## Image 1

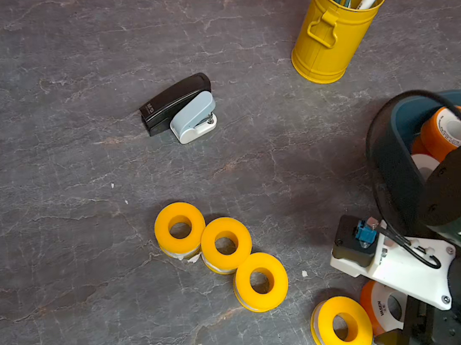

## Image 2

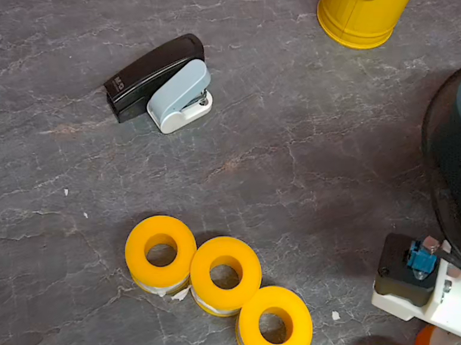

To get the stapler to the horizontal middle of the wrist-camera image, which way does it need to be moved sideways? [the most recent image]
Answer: right
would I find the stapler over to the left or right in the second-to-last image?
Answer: left
